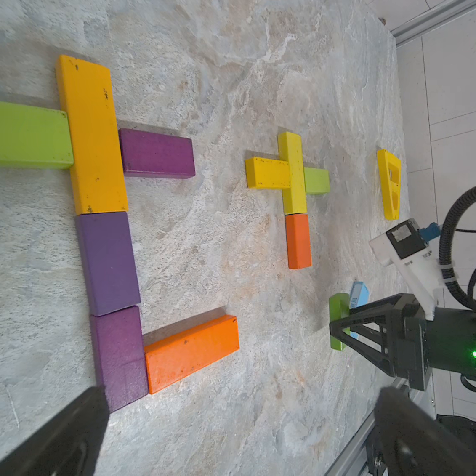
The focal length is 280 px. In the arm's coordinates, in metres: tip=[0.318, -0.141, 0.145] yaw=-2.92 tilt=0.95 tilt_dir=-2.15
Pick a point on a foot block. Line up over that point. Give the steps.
Foot block: pixel (185, 352)
Going straight down, the gripper lands at: (111, 341)
Gap right in the picture ≈ 0.056 m
Gap up in the picture ≈ -0.016 m
Picture right, in the arm's axes = (cos(yaw), sin(yaw)) = (cos(-2.92), sin(-2.92)) = (-0.976, -0.220)
Picture up, in the arm's axes = (-sin(yaw), cos(yaw)) = (0.220, -0.976)
Move = gap right * picture right + gap up * picture up = 0.056 * (-0.976, -0.220) + (-0.016) * (0.220, -0.976) = (-0.058, 0.003) m
Target = tip + move = (0.318, -0.141) + (-0.058, 0.003) = (0.260, -0.138) m
Length of the move = sqrt((-0.058)^2 + 0.003^2) = 0.058 m
Lined up before the move (within 0.02 m)? 0.058 >= 0.02, so no
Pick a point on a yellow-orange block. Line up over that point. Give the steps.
Yellow-orange block: pixel (84, 78)
Going straight down, the gripper lands at: (111, 341)
Gap right in the picture ≈ -0.027 m
Gap up in the picture ≈ 0.152 m
Picture right, in the arm's axes = (cos(yaw), sin(yaw)) = (cos(-2.92), sin(-2.92)) = (-0.976, -0.220)
Picture up, in the arm's axes = (-sin(yaw), cos(yaw)) = (0.220, -0.976)
Move = gap right * picture right + gap up * picture up = -0.027 * (-0.976, -0.220) + 0.152 * (0.220, -0.976) = (0.060, -0.142) m
Target = tip + move = (0.318, -0.141) + (0.060, -0.142) = (0.378, -0.283) m
Length of the move = sqrt(0.060^2 + (-0.142)^2) = 0.154 m
Lined up before the move (within 0.02 m)? 0.154 >= 0.02, so no
